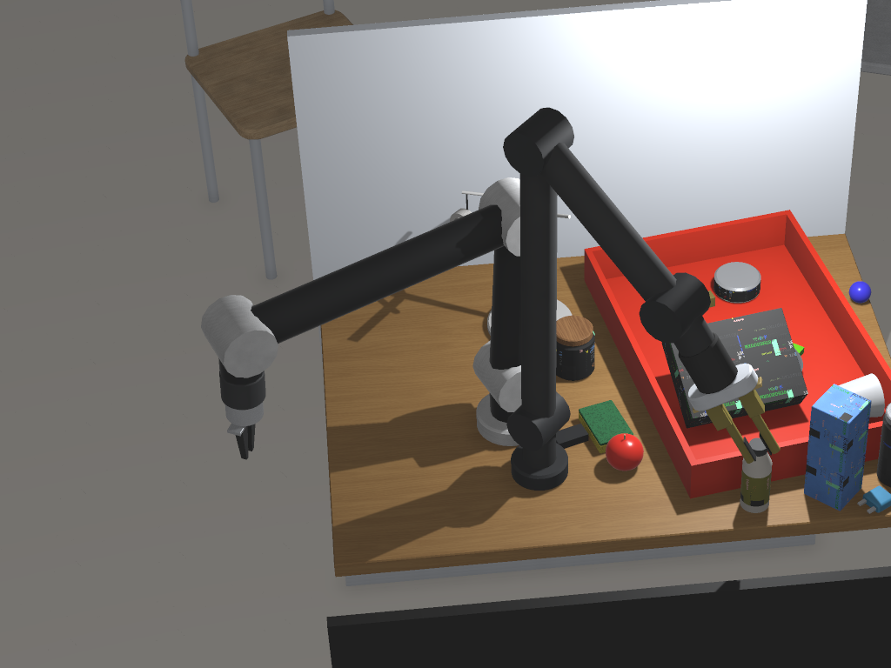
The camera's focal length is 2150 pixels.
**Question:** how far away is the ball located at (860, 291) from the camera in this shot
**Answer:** Estimated at 3.88 metres.

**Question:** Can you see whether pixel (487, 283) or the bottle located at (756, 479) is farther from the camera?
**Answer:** The more distant is pixel (487, 283).

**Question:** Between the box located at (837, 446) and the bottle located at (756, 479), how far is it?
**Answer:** 0.14 metres or so.

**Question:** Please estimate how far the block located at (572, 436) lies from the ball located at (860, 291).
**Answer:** My estimate is 0.63 metres.

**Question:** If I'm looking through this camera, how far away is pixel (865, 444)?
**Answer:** About 3.48 metres from the camera.

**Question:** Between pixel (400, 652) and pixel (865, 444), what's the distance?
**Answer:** Around 0.84 metres.

